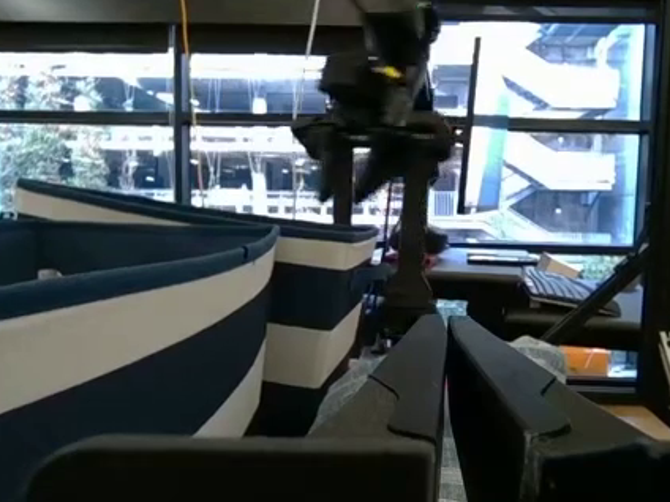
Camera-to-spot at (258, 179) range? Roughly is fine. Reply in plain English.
About 10 feet from the camera.

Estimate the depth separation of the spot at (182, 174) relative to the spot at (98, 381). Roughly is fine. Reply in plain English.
9 feet farther.

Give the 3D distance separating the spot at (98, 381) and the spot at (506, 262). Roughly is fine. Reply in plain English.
It's about 4 feet.

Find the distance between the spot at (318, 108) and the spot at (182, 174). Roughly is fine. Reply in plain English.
Close to 3 feet.

